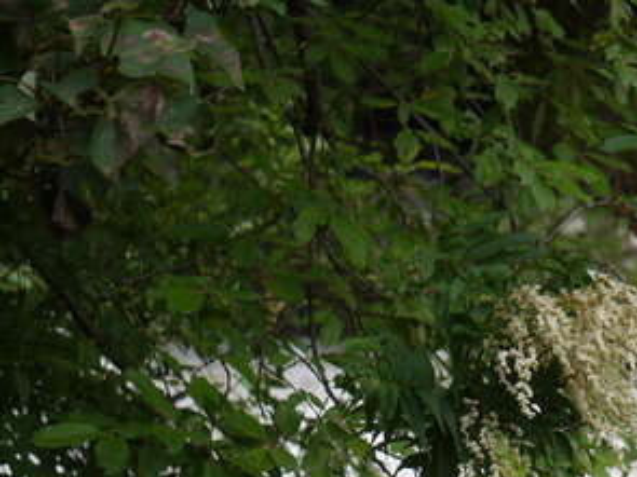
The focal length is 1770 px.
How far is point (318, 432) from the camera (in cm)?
219.8
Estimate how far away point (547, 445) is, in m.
2.199
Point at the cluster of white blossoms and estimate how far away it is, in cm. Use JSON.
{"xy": [599, 352], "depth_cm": 203.7}
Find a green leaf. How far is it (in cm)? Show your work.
Pixel: (154, 52)
Endpoints: (119, 37), (193, 67)
Span in the image = sqrt((193 - 119)^2 + (67 - 37)^2) = 80 px
Actual span: about 7.3 cm
Depth = focal length * actual span / span in the image = 1770 * 7.3 / 80 = 161.5 cm
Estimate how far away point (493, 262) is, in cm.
214.6
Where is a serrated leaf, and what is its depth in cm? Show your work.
Pixel: (65, 434)
Endpoints: (33, 439), (100, 430)
Span in the image = sqrt((100 - 33)^2 + (439 - 430)^2) = 68 px
Actual span: about 7.9 cm
Depth = focal length * actual span / span in the image = 1770 * 7.9 / 68 = 205.6 cm
